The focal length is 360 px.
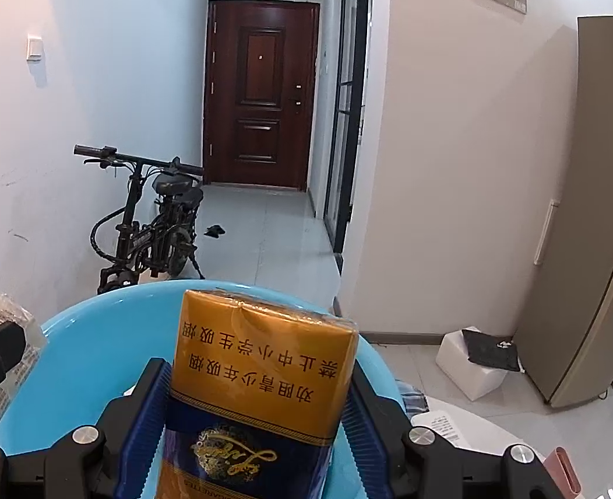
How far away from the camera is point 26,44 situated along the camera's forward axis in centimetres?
78.0

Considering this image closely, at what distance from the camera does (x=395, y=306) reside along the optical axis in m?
1.591

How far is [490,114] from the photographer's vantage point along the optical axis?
125.3cm

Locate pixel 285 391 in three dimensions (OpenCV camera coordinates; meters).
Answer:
(-0.005, 0.038, 0.091)

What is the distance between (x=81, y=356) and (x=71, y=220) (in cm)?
131.6

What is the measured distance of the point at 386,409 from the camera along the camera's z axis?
3.42 inches

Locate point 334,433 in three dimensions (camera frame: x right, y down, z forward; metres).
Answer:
(0.009, 0.051, 0.091)

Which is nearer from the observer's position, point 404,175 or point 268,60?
point 404,175

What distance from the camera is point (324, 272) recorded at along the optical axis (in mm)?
2332

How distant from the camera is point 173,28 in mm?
2210

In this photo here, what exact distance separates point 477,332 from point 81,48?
2.146 metres

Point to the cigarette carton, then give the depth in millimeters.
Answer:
[259,422], 90 millimeters

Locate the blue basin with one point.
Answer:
(67, 340)

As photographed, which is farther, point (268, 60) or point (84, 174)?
point (268, 60)

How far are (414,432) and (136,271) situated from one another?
52.64 inches

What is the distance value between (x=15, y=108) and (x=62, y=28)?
428 mm

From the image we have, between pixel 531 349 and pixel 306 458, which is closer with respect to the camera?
pixel 306 458

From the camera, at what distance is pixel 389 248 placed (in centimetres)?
147.5

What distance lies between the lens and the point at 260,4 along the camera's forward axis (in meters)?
3.137
